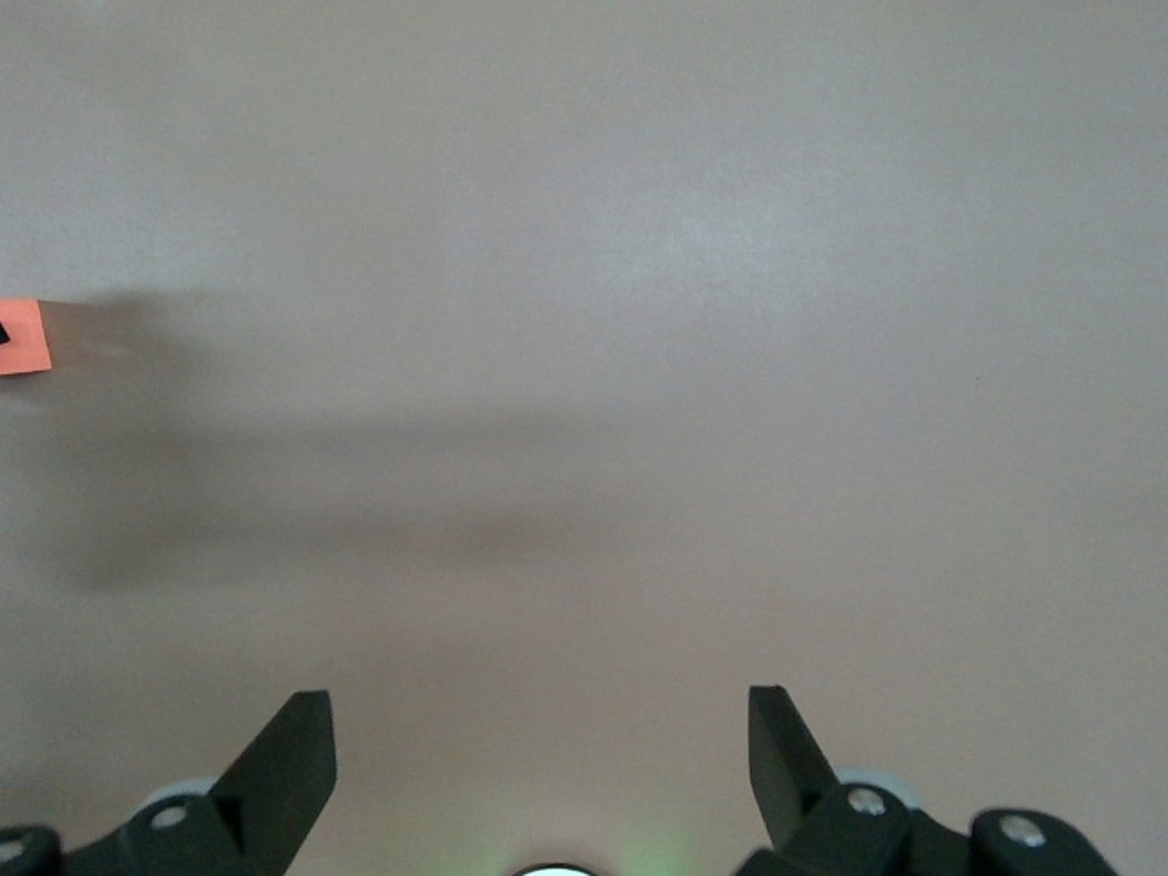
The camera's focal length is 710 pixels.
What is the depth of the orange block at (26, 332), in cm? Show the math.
True span ≈ 6.4 cm
Edge pixels: (26, 300), (26, 373)
Apparent span = 373 - 300 = 73 px
Distance = focal length * true span / apparent span = 710 * 6.4 / 73 = 62.2 cm
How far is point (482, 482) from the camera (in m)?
0.644
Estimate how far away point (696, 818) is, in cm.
69.5
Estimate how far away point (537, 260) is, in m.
0.609
